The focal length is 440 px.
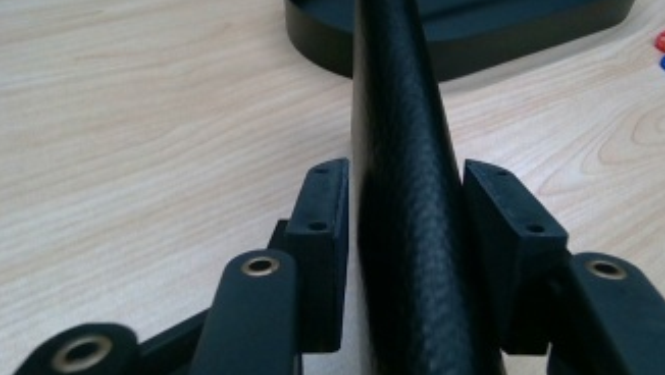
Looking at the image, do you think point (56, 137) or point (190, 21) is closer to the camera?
point (56, 137)

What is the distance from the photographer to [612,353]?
0.172 feet

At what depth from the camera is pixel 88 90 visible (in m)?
0.260

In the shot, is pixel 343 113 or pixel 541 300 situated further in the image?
pixel 343 113

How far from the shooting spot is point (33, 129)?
238 millimetres

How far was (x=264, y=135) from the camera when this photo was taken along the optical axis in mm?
235

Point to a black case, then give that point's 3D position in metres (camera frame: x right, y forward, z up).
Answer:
[400, 180], at (0.014, 0.092, 0.002)

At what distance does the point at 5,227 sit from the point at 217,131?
0.099 metres

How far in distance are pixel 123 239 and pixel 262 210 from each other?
0.058 m

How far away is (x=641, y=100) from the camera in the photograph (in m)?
0.255

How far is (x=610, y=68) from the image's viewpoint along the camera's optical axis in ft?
0.913

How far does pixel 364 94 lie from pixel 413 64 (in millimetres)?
18

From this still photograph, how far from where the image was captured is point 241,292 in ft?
0.220

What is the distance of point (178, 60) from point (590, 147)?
0.814 ft

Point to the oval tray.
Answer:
(462, 35)

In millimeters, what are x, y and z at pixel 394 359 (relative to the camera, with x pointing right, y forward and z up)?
(10, 69, -27)

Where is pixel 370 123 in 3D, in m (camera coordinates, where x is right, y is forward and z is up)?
(0.011, 0.121, 0.018)

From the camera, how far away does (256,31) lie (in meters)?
0.306

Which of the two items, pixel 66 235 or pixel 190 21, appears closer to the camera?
pixel 66 235
